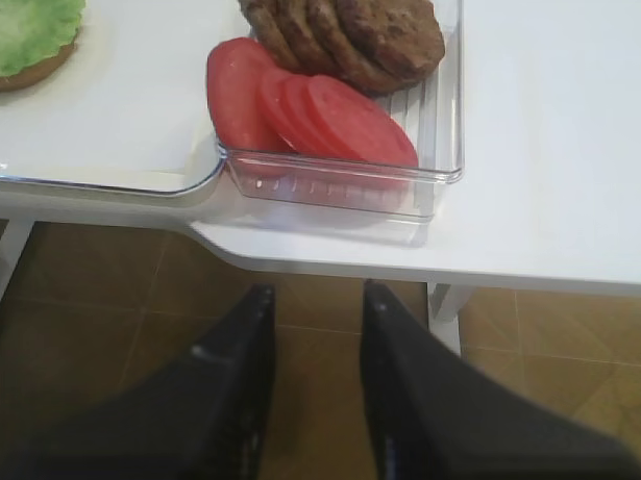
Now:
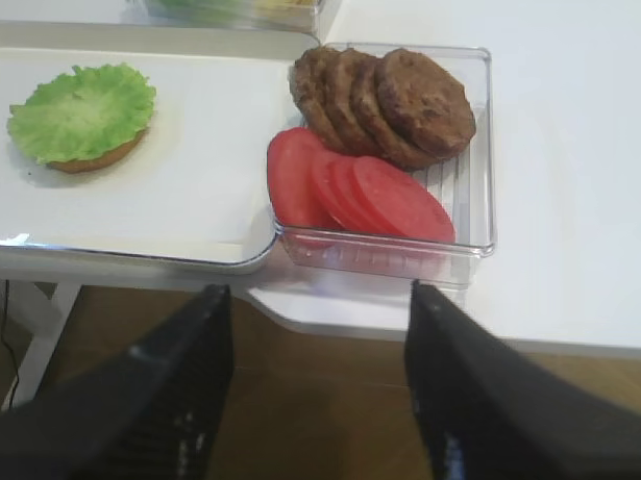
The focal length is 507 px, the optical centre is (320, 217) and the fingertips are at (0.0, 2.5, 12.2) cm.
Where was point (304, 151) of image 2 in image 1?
[252, 66]
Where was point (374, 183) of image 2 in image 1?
[331, 104]
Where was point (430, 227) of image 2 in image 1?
[393, 154]
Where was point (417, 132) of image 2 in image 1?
[380, 49]
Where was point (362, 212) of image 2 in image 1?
[317, 135]
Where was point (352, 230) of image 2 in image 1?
[306, 154]
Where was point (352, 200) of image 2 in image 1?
[306, 121]
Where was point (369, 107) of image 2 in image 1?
[327, 19]
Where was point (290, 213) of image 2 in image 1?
[235, 135]
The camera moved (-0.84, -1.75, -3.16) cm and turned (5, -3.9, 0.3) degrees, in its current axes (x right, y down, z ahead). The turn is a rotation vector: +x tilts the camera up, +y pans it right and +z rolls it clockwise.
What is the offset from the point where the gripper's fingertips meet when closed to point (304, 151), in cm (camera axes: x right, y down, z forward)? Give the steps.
Match in image 1: (252, 66)
Lens distortion: small
Without the rotation = (252, 66) rotated by (-5, 3.9, -0.3) degrees = (287, 114)
Shift in y = 114 - 151 = -37 px
Pixels from centre = 114 - 217 = -103 px
Depth = (focal length * move down - pixels from centre * move ahead) / shift = (507 * (-1.75) - (-103) * (-3.16)) / (-37) = (-887.25 - 325.48) / (-37) = -1212.73 / (-37) = 32.8 cm
Right of the camera = (x - centre x) * depth / focal length = (304 - 320) * 32.8 / 507 = -1.0 cm
Down from the camera = (y - centre y) * depth / focal length = (151 - 217) * 32.8 / 507 = -4.3 cm
Offset = (right, down, depth) - fingertips = (-1.0, -4.3, 32.8) - (0.0, 2.5, 12.2) = (-1.0, -6.8, 20.6) cm
Would the fingertips close on that exact spot? no
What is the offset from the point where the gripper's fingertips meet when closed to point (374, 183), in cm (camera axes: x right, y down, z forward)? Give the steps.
Match in image 1: (331, 104)
Lens distortion: small
Without the rotation = (331, 104) rotated by (-5, 3.9, -0.3) degrees = (365, 149)
Shift in y = 149 - 183 = -34 px
Pixels from centre = 149 - 217 = -68 px
Depth = (focal length * move down - pixels from centre * move ahead) / shift = (507 * (-1.75) - (-68) * (-3.16)) / (-34) = (-887.25 - 214.88) / (-34) = -1102.13 / (-34) = 32.4 cm
Right of the camera = (x - centre x) * depth / focal length = (374 - 320) * 32.4 / 507 = 3.5 cm
Down from the camera = (y - centre y) * depth / focal length = (183 - 217) * 32.4 / 507 = -2.2 cm
Offset = (right, down, depth) - fingertips = (3.5, -2.2, 32.4) - (0.0, 2.5, 12.2) = (3.5, -4.7, 20.2) cm
Would the fingertips close on that exact spot? no
